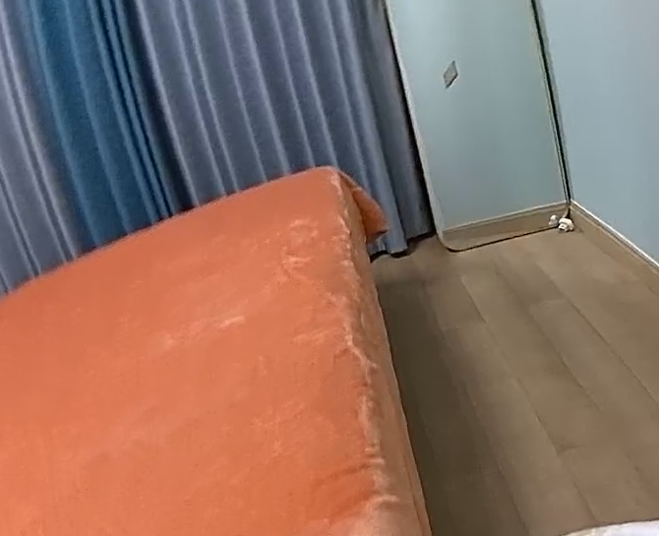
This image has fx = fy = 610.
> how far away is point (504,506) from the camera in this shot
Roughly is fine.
approximately 1.0 metres
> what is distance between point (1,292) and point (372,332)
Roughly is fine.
approximately 1.9 metres
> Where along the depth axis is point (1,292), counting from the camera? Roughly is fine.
approximately 2.2 metres
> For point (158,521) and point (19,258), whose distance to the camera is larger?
point (19,258)
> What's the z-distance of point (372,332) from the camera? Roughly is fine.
approximately 0.9 metres
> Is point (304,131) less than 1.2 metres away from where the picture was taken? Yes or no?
no
